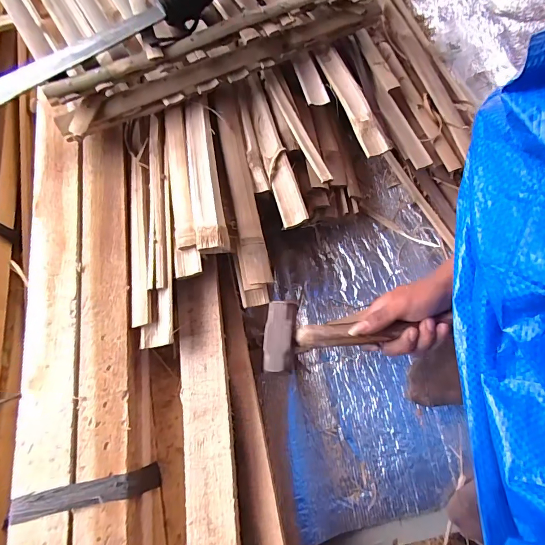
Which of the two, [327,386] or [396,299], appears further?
[327,386]

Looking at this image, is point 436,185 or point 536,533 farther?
point 436,185

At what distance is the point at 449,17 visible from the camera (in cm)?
63.4

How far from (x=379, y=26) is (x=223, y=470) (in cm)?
69.2

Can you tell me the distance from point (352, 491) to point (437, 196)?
0.445 meters

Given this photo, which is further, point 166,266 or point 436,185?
point 436,185

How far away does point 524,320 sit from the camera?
20.0 cm

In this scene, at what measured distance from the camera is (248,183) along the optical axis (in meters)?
0.504

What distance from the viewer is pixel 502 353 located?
0.238 metres

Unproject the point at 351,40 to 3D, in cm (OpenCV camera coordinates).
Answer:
(12.8, -37.4, 56.0)

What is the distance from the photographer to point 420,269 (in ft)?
1.751

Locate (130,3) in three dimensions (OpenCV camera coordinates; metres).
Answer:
(-0.179, -0.349, 0.486)

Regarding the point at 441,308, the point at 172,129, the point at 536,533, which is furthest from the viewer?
the point at 172,129

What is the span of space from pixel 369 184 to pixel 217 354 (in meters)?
0.358

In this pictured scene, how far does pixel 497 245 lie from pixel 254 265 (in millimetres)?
302

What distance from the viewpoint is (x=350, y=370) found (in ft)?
1.706

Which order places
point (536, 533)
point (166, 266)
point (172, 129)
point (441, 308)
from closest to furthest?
point (536, 533), point (441, 308), point (166, 266), point (172, 129)

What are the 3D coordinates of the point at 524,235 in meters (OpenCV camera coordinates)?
(0.140, -0.021, 0.183)

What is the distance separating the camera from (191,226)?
457 mm

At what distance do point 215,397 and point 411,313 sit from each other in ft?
0.794

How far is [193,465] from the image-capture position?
0.411 metres

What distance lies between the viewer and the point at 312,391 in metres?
0.524

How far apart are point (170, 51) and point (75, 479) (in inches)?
19.27
